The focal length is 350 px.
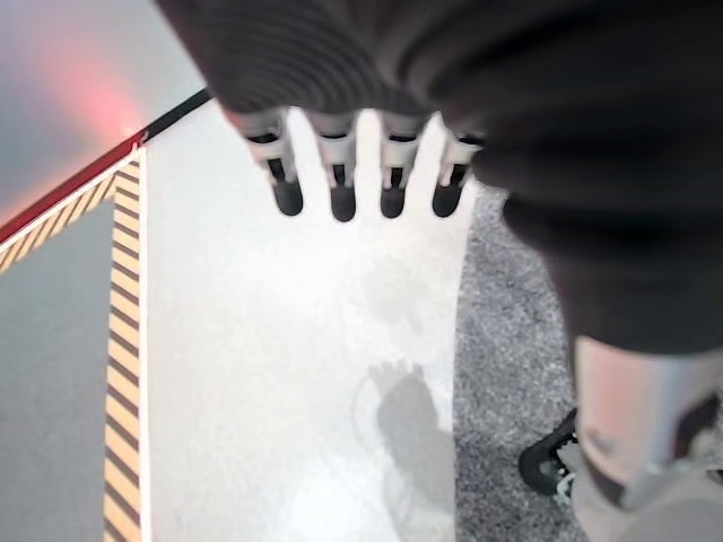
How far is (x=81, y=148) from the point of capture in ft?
3.510

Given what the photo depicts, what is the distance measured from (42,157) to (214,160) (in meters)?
0.562

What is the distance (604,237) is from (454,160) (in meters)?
0.078

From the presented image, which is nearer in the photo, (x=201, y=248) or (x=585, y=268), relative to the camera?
(x=585, y=268)

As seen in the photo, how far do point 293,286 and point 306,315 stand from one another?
0.077 meters

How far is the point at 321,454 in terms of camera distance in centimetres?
60.0

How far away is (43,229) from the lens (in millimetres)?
1081

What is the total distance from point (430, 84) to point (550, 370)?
56.6cm

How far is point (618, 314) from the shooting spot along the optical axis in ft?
0.256

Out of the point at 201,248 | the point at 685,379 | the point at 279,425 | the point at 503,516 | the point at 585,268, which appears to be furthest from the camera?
the point at 201,248

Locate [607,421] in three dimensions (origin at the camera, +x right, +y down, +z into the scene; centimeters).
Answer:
(7.5, 4.1, 11.1)

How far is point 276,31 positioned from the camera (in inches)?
2.69

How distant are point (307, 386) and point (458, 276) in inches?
13.43

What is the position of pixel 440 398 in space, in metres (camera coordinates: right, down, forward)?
(0.114, 0.172, 0.571)

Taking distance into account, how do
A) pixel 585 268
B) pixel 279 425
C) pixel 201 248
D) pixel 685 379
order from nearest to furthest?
pixel 585 268 → pixel 685 379 → pixel 279 425 → pixel 201 248

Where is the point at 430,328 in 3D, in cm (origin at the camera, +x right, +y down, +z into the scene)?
(10.8, 6.4, 61.5)

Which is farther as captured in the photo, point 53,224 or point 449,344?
point 53,224

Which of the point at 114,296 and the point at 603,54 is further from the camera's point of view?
the point at 114,296

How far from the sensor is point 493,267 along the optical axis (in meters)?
0.618

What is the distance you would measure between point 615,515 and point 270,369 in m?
0.582

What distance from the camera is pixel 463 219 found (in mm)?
667

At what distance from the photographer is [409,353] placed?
61.1 cm

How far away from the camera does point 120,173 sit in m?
1.085
